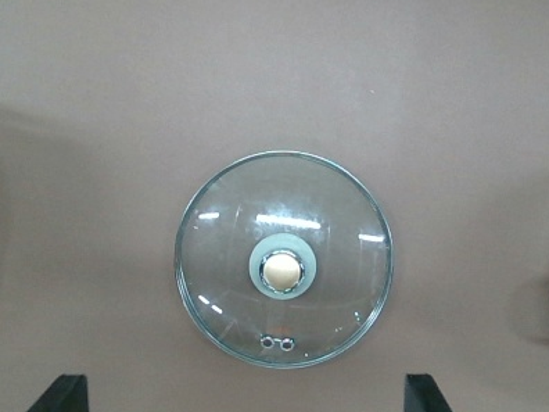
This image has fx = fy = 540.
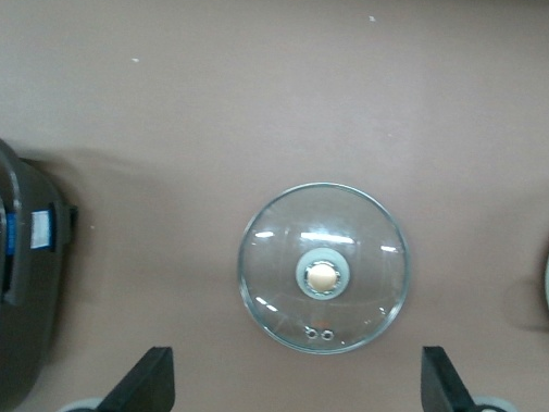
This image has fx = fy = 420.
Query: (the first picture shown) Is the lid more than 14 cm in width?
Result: yes
